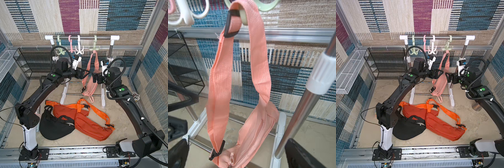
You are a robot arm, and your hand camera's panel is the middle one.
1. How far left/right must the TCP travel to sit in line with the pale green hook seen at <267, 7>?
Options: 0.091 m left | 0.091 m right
0.091 m right
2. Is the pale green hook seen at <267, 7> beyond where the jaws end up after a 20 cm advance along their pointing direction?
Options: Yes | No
Yes
